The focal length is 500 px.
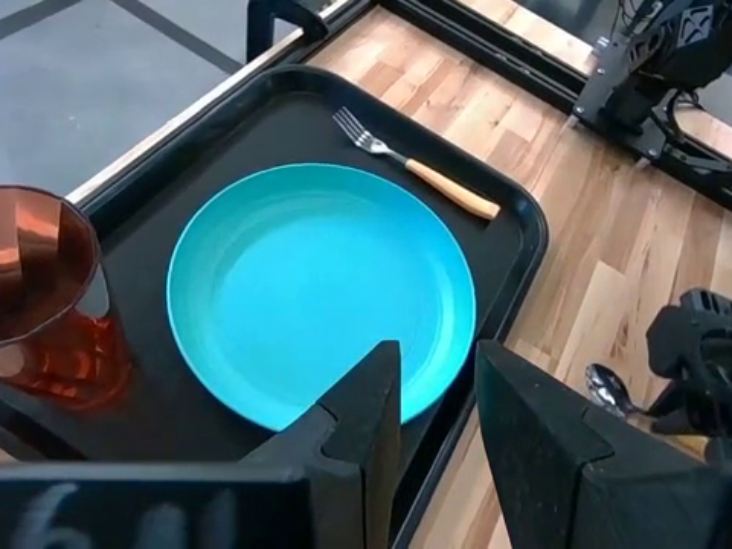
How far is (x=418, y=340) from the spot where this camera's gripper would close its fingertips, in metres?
0.332

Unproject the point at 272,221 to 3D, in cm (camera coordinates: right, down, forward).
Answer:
(-8.6, -4.9, 46.4)

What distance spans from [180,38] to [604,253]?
5.767 ft

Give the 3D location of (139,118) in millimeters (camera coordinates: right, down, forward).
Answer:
(-706, -490, 1593)

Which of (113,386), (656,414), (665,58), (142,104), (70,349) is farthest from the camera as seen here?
(142,104)

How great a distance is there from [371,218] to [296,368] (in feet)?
0.540

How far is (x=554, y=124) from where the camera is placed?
640 millimetres

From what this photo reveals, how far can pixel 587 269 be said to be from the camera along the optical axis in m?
0.528

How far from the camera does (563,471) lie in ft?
0.205

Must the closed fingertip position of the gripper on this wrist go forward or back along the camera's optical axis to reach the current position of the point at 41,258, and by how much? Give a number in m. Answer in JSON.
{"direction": "forward", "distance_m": 0.183}

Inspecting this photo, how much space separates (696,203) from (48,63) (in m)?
1.859

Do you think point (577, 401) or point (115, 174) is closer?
point (577, 401)

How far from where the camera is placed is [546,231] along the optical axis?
51.0cm

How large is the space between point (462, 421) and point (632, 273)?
0.947 ft

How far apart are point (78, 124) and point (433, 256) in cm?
148.6

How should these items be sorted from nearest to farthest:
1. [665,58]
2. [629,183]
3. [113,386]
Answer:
[113,386] < [665,58] < [629,183]

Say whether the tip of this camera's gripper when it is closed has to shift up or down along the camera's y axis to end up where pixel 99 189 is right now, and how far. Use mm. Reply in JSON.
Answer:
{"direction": "up", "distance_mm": 92}

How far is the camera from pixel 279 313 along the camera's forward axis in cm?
42.8

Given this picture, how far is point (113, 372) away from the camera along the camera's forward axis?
0.344 metres

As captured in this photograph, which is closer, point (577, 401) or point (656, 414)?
point (577, 401)

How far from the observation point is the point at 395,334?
0.438 metres

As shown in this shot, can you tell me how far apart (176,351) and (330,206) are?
191 mm

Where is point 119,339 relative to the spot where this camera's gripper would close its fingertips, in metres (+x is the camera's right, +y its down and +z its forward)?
(-0.179, 0.023, 0.227)

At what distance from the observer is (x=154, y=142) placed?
18.83 inches

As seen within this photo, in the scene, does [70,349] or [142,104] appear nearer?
[70,349]

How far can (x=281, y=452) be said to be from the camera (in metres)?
0.061

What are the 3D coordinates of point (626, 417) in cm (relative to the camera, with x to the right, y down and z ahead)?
(24.4, 13.4, 44.3)
